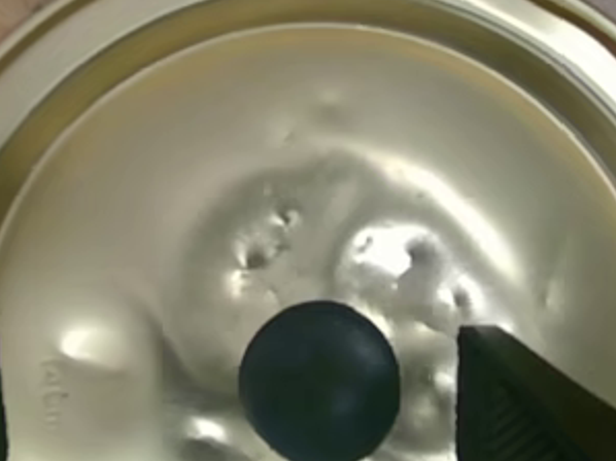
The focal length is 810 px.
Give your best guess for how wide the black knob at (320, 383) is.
Approximately 2.5cm.
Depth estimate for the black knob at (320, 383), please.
11.8cm or so.
